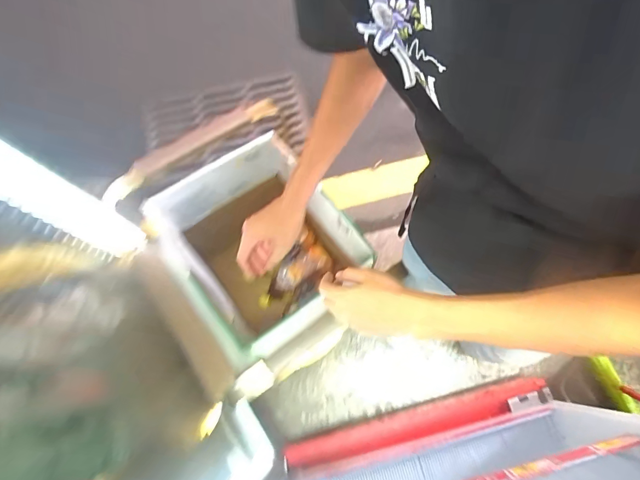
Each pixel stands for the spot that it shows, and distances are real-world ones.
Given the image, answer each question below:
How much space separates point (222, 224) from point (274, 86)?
1285 millimetres

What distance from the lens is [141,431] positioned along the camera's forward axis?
1.53 m

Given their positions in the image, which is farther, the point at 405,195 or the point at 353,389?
the point at 405,195

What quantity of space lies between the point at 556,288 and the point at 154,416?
169.5 cm

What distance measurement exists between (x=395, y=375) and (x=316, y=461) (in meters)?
0.45

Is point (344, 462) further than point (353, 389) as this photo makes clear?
No

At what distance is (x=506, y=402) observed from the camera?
1150 millimetres

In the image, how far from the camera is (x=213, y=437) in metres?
1.52

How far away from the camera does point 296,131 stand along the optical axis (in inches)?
76.60

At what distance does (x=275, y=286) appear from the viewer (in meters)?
0.96

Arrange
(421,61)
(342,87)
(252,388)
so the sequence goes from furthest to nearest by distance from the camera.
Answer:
(252,388) → (342,87) → (421,61)

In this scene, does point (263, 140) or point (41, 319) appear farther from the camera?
point (41, 319)

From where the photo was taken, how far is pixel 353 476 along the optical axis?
3.460ft

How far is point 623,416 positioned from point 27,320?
193.3 centimetres

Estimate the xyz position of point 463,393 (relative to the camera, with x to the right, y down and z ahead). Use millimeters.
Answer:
(535, 569, 1327)

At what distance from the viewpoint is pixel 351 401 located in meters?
1.40

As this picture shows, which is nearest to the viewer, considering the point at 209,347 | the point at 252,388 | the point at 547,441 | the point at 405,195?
the point at 252,388

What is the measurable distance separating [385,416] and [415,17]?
4.459ft

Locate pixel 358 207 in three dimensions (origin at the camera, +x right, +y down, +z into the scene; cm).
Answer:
(18.1, -14.4, 169.7)

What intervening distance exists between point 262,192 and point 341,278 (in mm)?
495

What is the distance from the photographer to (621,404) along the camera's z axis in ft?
3.78

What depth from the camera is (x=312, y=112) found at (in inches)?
80.12

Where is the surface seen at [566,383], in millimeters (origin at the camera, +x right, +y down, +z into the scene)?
(917, 535, 1294)
